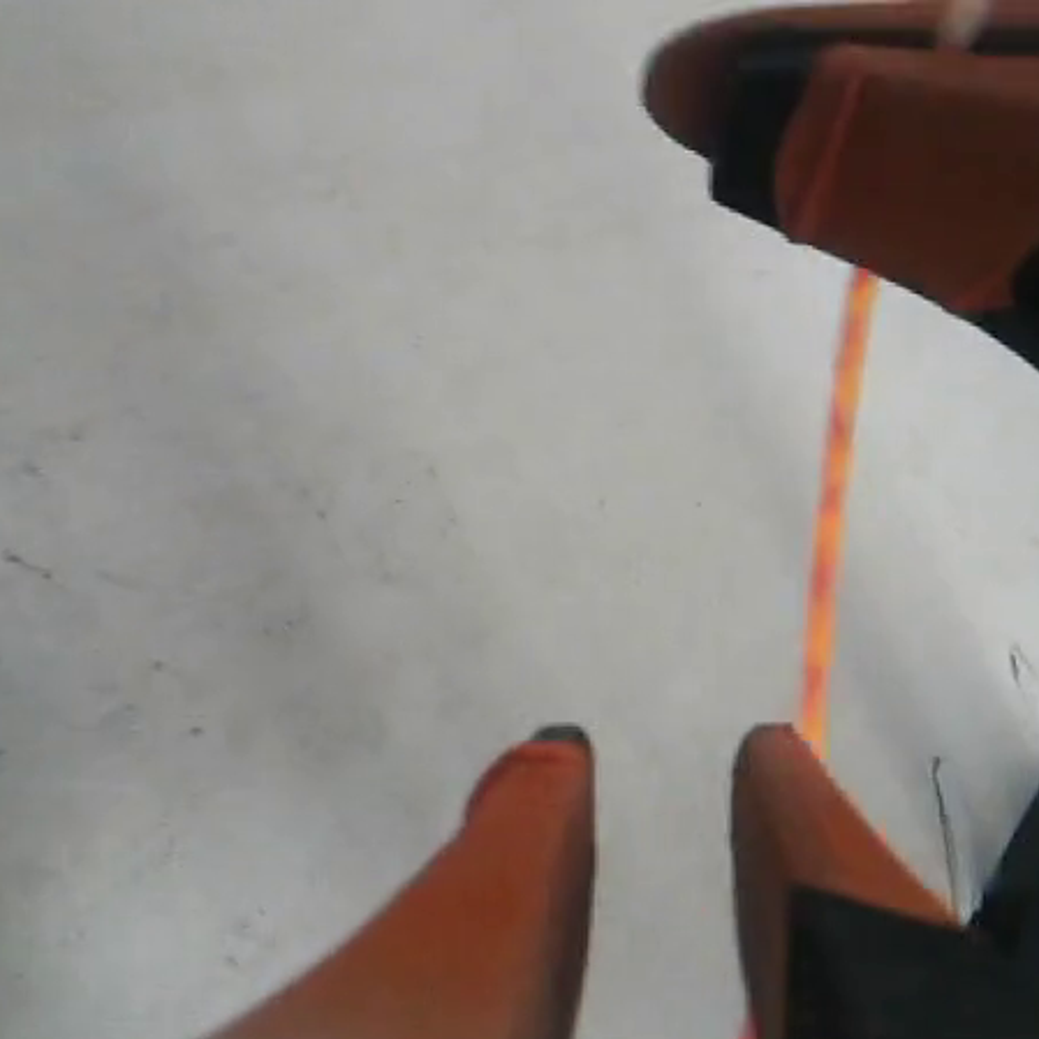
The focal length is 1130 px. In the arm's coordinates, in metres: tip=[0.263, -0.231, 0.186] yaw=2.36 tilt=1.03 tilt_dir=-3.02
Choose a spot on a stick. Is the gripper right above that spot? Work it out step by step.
Stick: pixel (836, 473)
Where the gripper would land: (81, 878)
Gap right in the picture ≈ 0.247 m
Gap up in the picture ≈ 0.161 m
Picture right, in the arm's axes = (cos(yaw), sin(yaw)) = (cos(2.36), sin(2.36)) = (-0.710, 0.704)
Picture up, in the arm's axes = (-sin(yaw), cos(yaw)) = (-0.704, -0.710)
Move = gap right × picture right + gap up × picture up = 0.247 × (-0.710, 0.704) + 0.161 × (-0.704, -0.710) = (-0.289, 0.060) m
Target = tip + move = (0.263, -0.231) + (-0.289, 0.060) = (-0.026, -0.171) m
Length of the move = √((-0.289)² + 0.060²) = 0.295 m
Lined up (within 0.02 m)? 0.295 ≥ 0.02, so no
